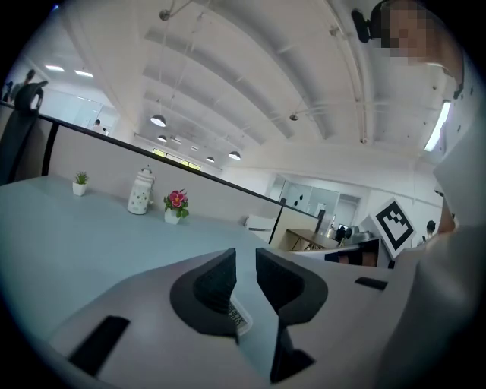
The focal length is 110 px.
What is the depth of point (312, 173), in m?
3.269
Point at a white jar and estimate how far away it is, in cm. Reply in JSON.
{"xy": [139, 199], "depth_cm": 34.8}
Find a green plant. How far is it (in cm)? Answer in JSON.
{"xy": [176, 201], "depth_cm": 39.5}
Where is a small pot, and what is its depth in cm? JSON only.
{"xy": [171, 218], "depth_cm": 41.1}
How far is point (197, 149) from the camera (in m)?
5.470
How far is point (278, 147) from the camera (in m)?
4.407
